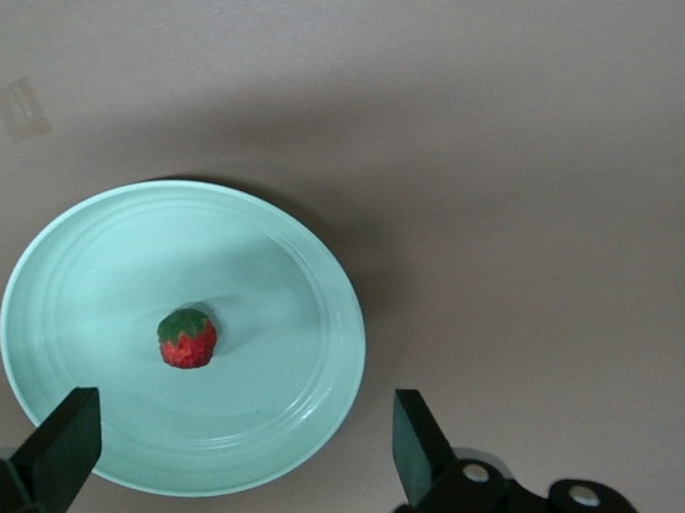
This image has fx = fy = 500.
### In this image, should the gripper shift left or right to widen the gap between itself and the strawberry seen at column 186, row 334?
right

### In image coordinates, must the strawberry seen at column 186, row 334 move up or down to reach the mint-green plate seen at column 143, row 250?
up

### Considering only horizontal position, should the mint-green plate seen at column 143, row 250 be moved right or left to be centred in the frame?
right

